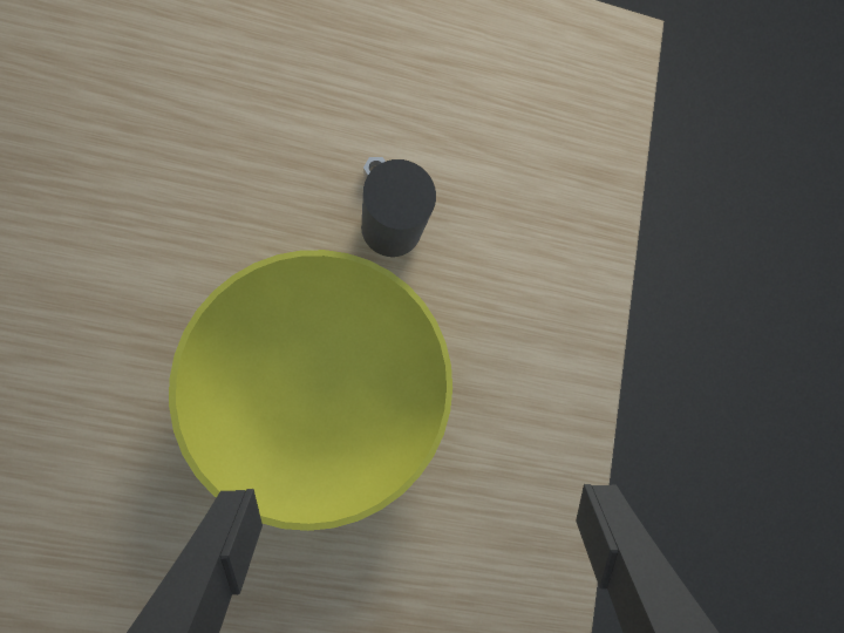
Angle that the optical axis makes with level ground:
79°
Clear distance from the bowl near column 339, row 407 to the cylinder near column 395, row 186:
13 mm
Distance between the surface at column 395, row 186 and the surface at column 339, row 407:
115 mm
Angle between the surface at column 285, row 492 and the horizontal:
45°
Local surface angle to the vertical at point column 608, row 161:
90°
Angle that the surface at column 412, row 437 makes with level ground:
47°
